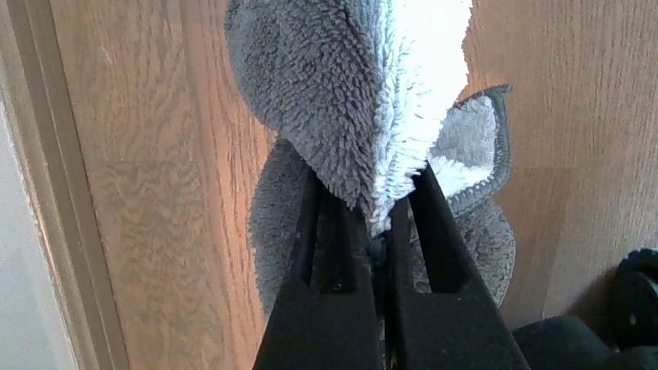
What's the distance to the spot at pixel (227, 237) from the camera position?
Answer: 531 millimetres
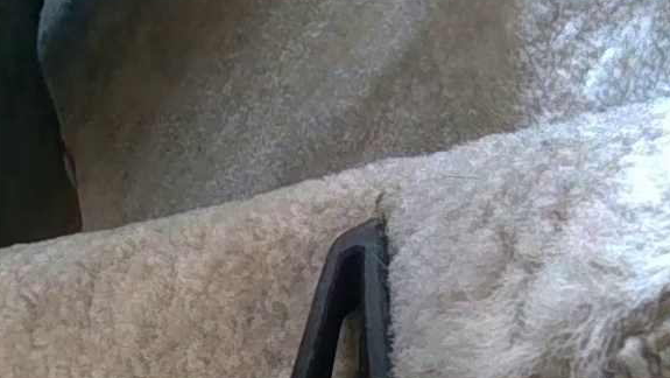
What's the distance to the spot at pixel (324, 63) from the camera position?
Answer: 309 millimetres
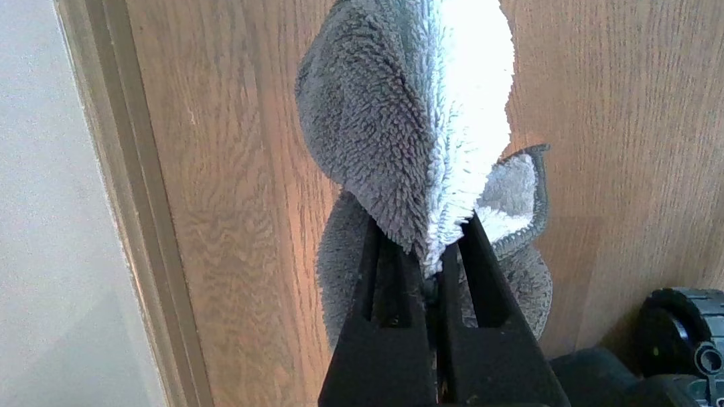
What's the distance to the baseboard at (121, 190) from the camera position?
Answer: 442 millimetres
